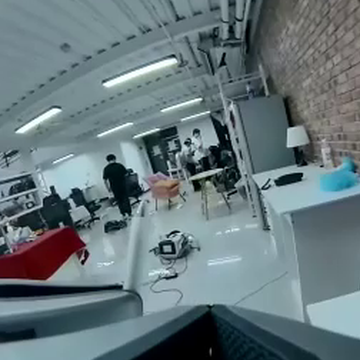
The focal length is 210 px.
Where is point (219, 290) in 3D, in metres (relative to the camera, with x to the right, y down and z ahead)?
(0.296, 0.884, 1.567)

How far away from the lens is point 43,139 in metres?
4.45

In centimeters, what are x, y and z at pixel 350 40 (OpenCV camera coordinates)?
(82.0, -73.5, 79.3)

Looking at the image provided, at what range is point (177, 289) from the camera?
69.90 inches

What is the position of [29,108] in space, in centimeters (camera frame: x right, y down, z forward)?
(-257.7, -124.5, 335.1)

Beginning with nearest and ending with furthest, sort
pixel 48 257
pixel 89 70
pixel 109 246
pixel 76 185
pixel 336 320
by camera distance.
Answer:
pixel 336 320, pixel 48 257, pixel 89 70, pixel 109 246, pixel 76 185

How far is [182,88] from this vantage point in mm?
4164

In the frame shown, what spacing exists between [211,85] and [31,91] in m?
3.20

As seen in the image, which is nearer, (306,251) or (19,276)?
(306,251)

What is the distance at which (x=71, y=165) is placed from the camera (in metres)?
4.69

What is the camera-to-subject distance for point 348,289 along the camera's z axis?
85.8 centimetres

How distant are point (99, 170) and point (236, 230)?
326.5 cm

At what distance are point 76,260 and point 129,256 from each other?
7.560ft

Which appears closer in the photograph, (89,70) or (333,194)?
(333,194)

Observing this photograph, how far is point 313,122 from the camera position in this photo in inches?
61.66

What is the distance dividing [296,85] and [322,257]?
1.56 meters

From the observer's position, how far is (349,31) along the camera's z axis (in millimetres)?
777

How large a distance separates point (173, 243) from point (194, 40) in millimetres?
3137

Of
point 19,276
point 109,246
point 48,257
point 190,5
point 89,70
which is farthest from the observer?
point 109,246

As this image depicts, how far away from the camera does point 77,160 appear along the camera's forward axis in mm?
4668

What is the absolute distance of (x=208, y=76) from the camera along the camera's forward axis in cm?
406.0

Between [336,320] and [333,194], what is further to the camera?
[333,194]

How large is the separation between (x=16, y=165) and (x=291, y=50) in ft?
17.86
